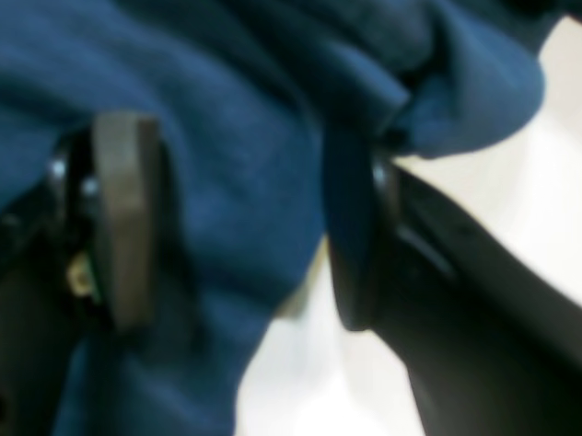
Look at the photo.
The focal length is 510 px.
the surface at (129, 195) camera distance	83 mm
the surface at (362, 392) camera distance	120 mm
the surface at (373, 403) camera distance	120 mm
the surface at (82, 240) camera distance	85 mm
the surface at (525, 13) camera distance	114 mm
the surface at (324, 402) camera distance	118 mm
